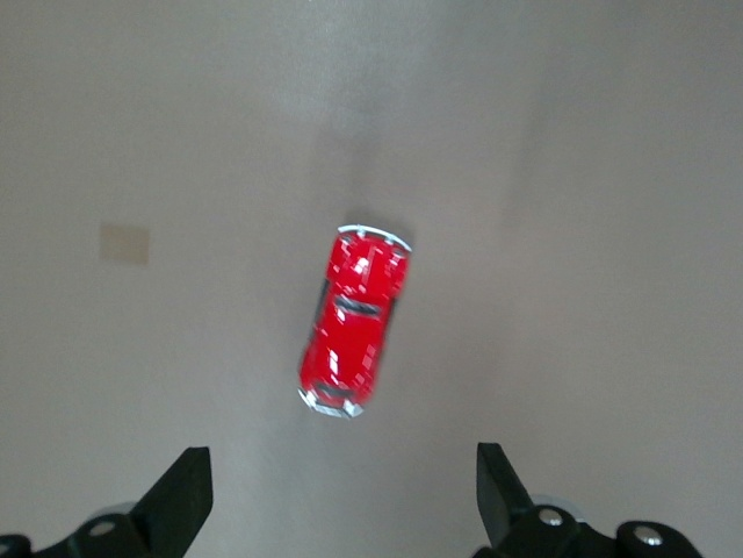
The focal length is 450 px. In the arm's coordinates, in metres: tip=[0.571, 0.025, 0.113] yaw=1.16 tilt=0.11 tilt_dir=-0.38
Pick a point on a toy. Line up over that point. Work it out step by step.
Toy: pixel (354, 322)
Where the gripper would land: (356, 359)
Offset right in the picture ≈ -0.001 m
Offset up in the picture ≈ 0.022 m
Picture right, in the arm's axes = (cos(yaw), sin(yaw)) = (cos(1.16), sin(1.16)) = (0.399, 0.917)
Picture up, in the arm's axes = (-sin(yaw), cos(yaw)) = (-0.917, 0.399)
Move = offset right * picture right + offset up * picture up = -0.001 * (0.399, 0.917) + 0.022 * (-0.917, 0.399) = (-0.021, 0.008) m
Goal = tip + move = (0.571, 0.025) + (-0.021, 0.008) = (0.550, 0.033) m
Length of the move = sqrt((-0.021)^2 + 0.008^2) = 0.022 m
Already lined up (within 0.02 m)? 0.022 >= 0.02, so no
